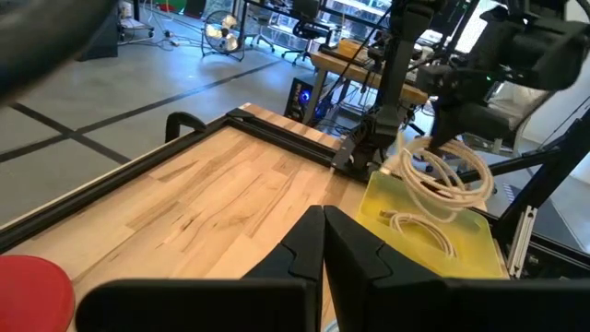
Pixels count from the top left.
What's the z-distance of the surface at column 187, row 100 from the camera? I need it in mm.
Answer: 2866 mm.
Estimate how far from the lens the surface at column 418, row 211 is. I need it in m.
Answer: 0.671 m.
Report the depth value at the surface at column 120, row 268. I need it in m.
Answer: 0.399 m.
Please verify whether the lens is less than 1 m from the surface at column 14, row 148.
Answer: No.
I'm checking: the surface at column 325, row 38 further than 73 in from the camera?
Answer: Yes.
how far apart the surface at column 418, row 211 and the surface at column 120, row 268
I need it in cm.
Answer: 58.2 cm.
